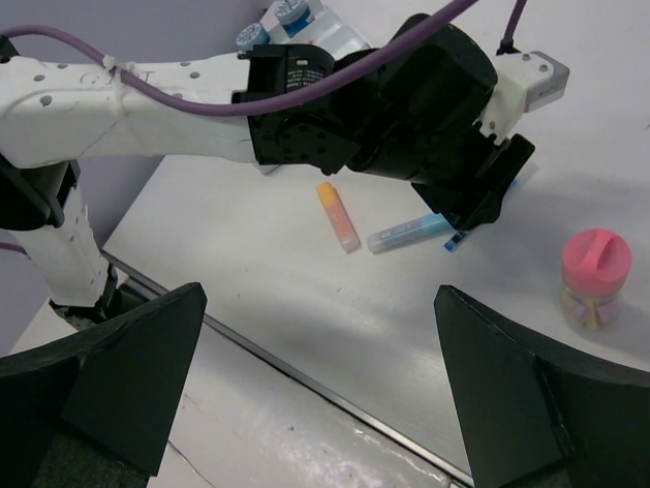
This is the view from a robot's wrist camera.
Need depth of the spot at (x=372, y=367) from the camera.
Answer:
roughly 0.443 m
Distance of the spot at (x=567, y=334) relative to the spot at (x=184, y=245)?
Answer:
roughly 0.576 m
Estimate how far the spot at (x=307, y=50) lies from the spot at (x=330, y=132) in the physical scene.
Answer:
roughly 0.069 m
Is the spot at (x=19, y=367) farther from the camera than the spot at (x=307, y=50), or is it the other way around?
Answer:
the spot at (x=307, y=50)
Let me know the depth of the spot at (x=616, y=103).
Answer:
roughly 0.445 m
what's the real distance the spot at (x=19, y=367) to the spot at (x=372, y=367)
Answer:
roughly 0.400 m
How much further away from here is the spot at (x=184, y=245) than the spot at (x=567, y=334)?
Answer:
roughly 0.330 m
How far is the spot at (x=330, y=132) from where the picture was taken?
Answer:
roughly 0.267 m
